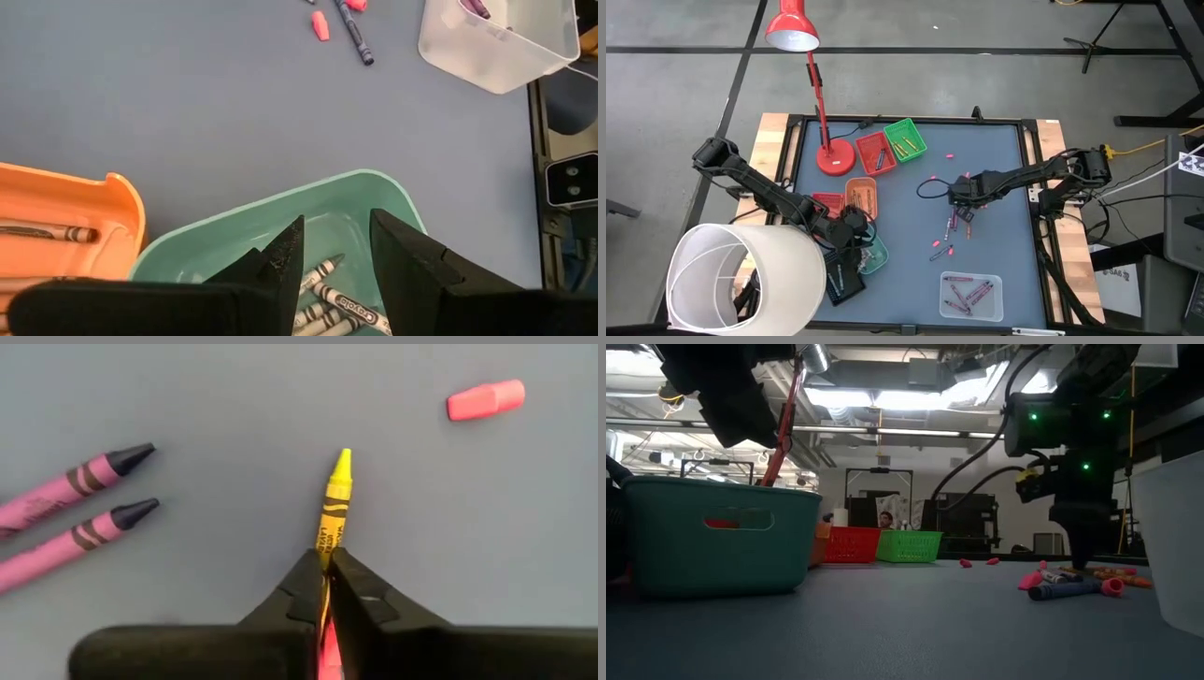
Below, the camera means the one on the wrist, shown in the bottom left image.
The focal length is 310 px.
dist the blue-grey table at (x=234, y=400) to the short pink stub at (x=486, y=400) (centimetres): 9.0
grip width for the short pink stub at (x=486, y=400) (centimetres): 1.2
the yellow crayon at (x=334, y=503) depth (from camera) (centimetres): 10.7
